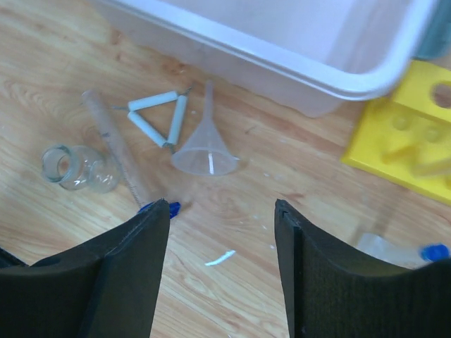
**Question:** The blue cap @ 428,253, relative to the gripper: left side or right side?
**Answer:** right

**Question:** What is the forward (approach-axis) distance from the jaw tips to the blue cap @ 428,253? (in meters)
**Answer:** 0.015

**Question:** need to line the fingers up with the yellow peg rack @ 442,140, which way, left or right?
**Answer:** right

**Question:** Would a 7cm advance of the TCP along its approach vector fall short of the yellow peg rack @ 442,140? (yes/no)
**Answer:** Yes

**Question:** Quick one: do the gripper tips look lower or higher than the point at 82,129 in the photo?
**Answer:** Lower

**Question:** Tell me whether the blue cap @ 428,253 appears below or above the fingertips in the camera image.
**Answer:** Below

